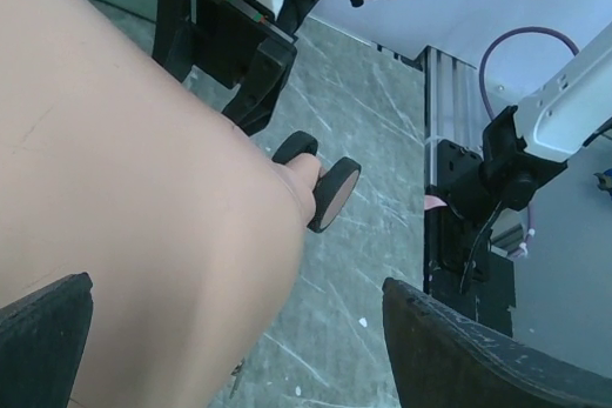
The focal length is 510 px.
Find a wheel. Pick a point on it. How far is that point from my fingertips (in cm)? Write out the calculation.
Where the fingertips would meet: pixel (233, 287), depth ≈ 14.9 cm
Wheel: pixel (302, 142), depth ≈ 33.7 cm
Forward = object depth − fingertip depth = 33.7 − 14.9 = 18.8 cm
Right of the fingertips ≈ 3.8 cm
Down from the fingertips ≈ -7.4 cm
Total distance = √(forward² + right² + down²) = √(18.8² + 3.8² + (-7.4)²) = 20.6 cm
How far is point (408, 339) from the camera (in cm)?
12.5
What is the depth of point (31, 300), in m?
0.12
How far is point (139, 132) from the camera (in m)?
0.25
